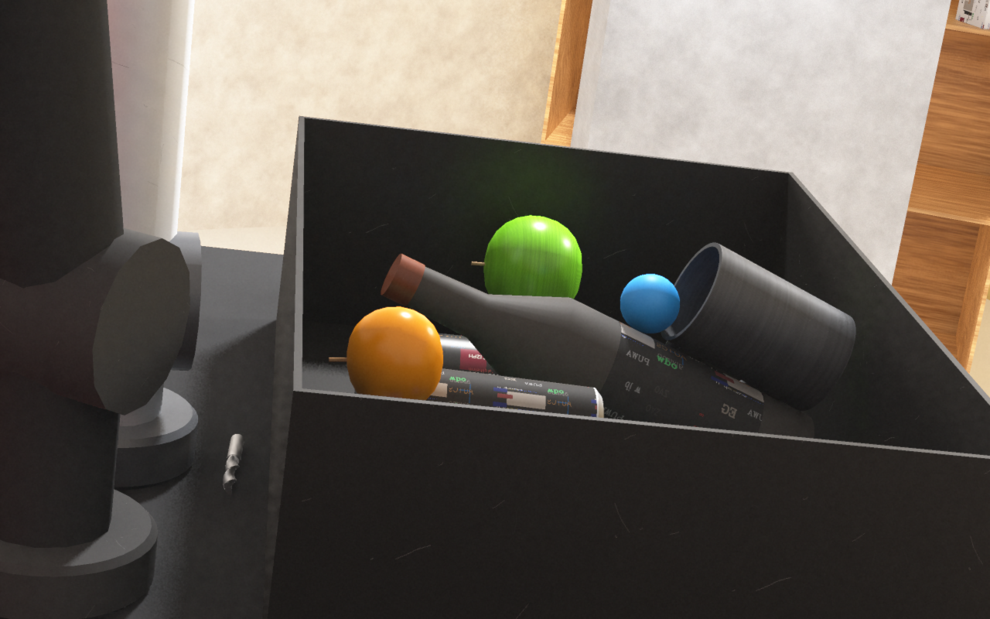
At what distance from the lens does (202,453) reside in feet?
4.463

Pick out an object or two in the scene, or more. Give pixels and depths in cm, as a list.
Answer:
- bottle [591, 356]: 131.1 cm

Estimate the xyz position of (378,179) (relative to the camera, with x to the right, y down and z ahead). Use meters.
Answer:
(-0.092, -0.103, 1.605)

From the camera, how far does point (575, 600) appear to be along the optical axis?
1.074 metres

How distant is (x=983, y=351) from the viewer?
4.205m

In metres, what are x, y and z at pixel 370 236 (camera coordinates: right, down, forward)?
(-0.099, -0.058, 1.620)

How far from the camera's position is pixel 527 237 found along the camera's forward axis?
153.9 centimetres

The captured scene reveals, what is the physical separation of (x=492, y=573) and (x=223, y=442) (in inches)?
14.65

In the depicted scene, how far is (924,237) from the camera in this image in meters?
3.294

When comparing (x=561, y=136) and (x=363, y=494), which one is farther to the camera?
(x=561, y=136)

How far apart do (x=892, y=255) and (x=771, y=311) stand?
4.961ft

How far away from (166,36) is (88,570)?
345mm

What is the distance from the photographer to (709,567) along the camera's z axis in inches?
42.30

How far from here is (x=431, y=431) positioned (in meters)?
1.035

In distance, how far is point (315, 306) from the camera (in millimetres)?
1635

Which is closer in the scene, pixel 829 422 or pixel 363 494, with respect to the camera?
pixel 363 494

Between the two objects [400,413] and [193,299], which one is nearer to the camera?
[400,413]

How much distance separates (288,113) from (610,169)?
2.731 metres
